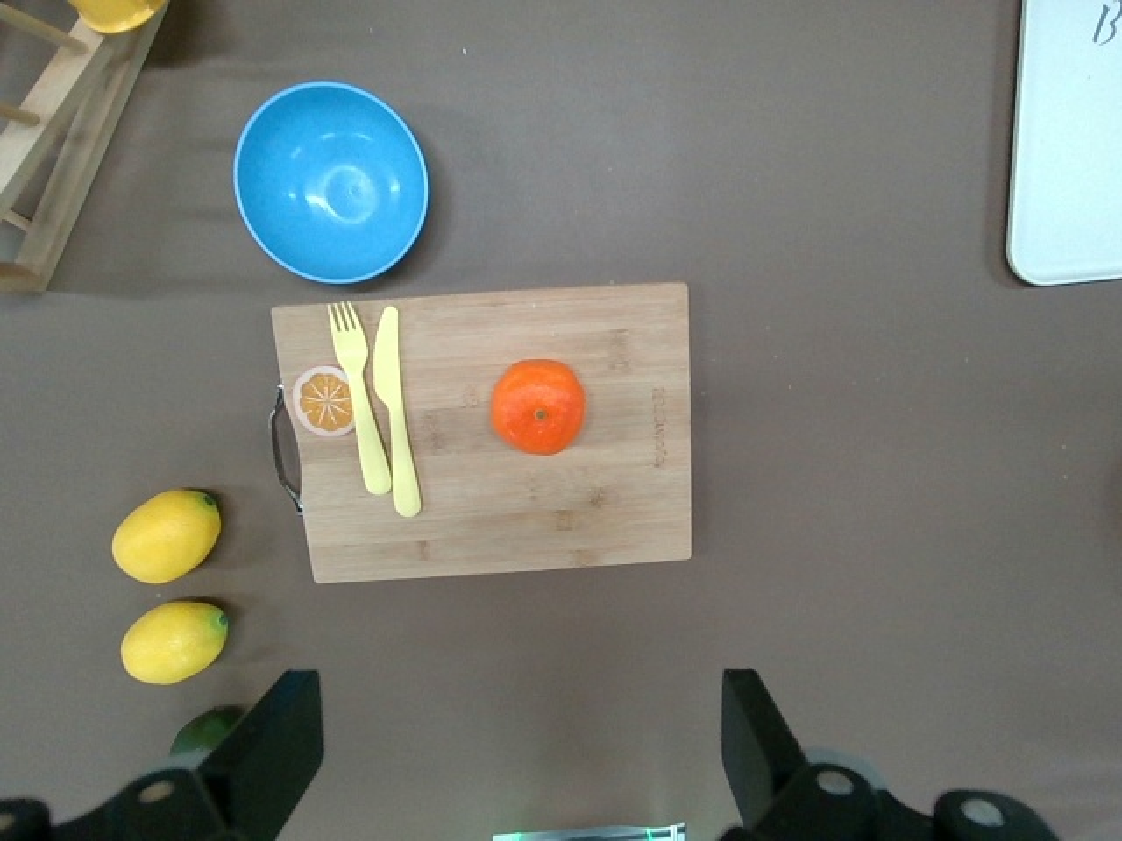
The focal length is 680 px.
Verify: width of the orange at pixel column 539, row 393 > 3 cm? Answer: Yes
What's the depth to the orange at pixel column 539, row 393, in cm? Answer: 49.7 cm
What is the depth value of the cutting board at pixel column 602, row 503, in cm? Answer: 58.1 cm
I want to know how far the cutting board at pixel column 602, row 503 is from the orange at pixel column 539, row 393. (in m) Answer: 0.133 m
